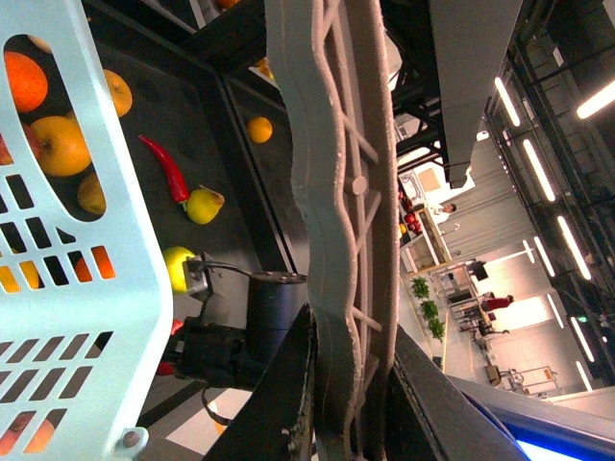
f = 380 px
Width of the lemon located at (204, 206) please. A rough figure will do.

Approx. 6 cm.

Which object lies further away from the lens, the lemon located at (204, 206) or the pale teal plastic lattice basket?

The lemon.

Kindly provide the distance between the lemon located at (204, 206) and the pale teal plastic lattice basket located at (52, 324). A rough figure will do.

Approx. 50 cm.

